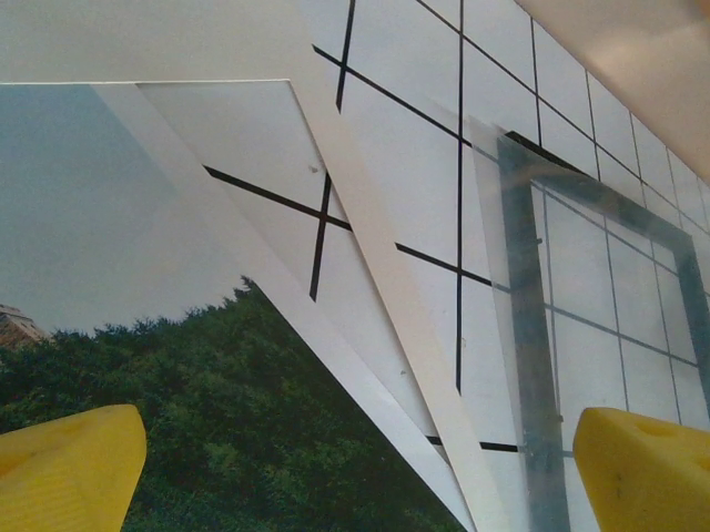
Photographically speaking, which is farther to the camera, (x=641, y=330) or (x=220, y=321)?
(x=641, y=330)

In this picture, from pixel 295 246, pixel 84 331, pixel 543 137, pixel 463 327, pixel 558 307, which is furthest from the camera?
pixel 543 137

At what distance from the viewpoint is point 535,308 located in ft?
1.014

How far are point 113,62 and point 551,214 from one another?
318 millimetres

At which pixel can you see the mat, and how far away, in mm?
(377, 266), 232 mm

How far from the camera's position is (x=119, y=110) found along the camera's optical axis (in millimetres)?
173

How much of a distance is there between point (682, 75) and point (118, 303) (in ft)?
1.977

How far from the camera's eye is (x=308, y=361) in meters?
0.194

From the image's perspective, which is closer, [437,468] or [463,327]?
[437,468]

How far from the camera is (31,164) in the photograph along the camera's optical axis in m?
0.151

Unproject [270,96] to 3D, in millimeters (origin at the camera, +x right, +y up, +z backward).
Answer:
(-41, 86, -219)

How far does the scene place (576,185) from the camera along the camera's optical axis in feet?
1.291

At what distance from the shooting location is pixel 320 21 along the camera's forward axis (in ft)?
0.832

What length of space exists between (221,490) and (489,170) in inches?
10.45

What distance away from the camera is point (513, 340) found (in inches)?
11.24

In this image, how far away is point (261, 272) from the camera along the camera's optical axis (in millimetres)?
192

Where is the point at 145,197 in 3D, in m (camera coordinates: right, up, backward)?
(-0.081, 0.028, -0.171)

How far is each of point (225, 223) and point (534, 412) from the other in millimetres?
224
